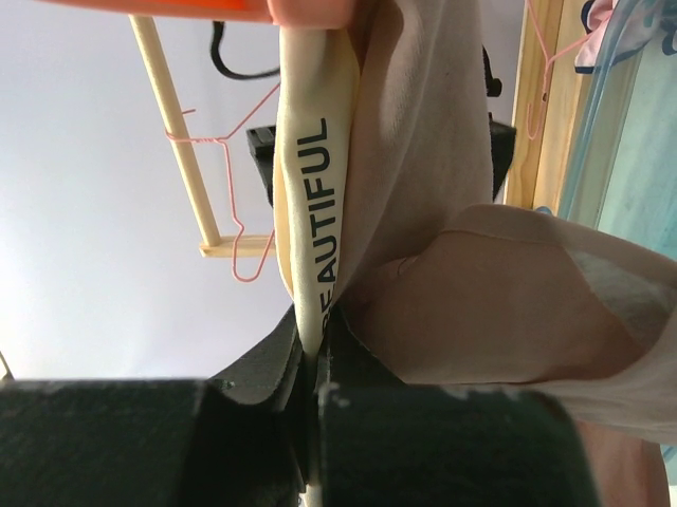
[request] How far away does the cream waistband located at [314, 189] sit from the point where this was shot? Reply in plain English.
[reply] Maybe 3.6 inches.
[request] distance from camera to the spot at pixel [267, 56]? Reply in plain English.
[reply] About 25.5 inches from the camera.
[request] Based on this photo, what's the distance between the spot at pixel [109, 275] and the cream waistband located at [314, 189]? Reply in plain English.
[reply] That's roughly 36.7 inches.
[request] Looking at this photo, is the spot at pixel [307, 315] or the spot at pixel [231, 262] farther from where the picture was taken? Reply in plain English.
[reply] The spot at pixel [231, 262], by depth.
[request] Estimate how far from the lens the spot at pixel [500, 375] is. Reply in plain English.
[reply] Estimated at 5.9 inches.
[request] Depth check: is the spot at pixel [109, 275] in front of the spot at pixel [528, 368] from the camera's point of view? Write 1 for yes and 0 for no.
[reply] 0
